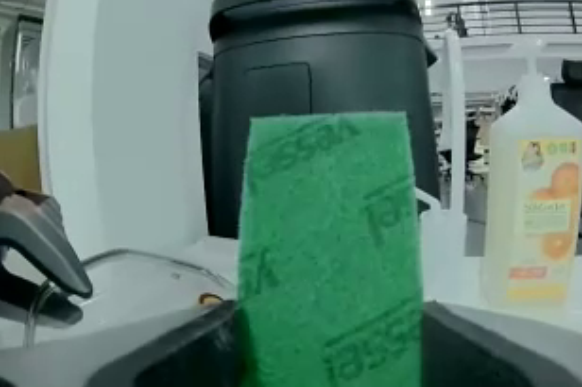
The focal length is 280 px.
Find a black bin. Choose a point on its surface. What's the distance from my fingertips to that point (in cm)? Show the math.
Where the fingertips would meet: at (309, 299), depth ≈ 10.7 cm
Black bin: at (331, 44), depth ≈ 56.9 cm
Ahead = object depth − fingertip depth = 56.9 − 10.7 = 46.2 cm
Right of the fingertips ≈ 1.7 cm
Down from the fingertips ≈ -30.7 cm
Straight-line distance = √(ahead² + right² + down²) = √(46.2² + 1.7² + (-30.7)²) = 55.5 cm
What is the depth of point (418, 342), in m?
0.084
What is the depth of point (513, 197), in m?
0.265
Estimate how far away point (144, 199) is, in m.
0.448
